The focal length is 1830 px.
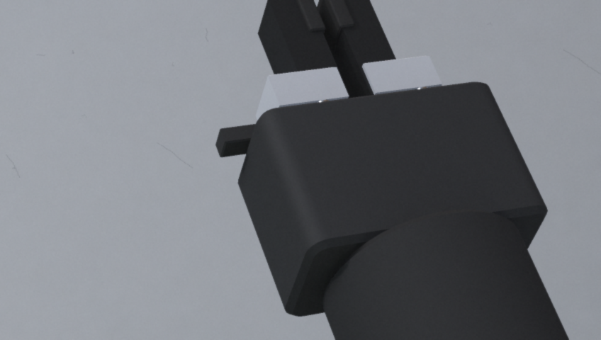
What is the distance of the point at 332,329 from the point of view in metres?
0.547

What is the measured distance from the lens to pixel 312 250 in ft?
1.746

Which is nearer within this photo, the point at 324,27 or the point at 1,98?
the point at 324,27

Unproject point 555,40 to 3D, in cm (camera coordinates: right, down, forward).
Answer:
(24.0, -12.2, 171.8)

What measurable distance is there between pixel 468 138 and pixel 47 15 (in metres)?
1.204

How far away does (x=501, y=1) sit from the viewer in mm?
1733

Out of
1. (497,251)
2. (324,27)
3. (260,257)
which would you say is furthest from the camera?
(260,257)

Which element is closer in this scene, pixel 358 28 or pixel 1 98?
pixel 358 28

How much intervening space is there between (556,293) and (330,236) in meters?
1.115

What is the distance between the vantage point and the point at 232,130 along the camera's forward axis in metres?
0.569

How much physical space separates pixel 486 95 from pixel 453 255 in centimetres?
7.5

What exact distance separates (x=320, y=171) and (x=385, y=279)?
0.042 metres

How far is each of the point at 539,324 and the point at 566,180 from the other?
45.60 inches

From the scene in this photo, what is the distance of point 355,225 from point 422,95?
0.191ft

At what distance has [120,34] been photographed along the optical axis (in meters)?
1.718

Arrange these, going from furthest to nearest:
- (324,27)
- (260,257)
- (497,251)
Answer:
(260,257)
(324,27)
(497,251)

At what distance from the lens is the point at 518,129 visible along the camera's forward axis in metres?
1.682

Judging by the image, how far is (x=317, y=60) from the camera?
588mm

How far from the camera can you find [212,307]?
1615mm

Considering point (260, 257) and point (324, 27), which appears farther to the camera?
point (260, 257)

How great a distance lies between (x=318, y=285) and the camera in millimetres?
548

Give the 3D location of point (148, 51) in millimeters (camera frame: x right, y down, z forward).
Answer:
(-143, -111, 1712)

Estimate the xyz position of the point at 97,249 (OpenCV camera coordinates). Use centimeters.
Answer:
(-18.2, 7.1, 163.5)
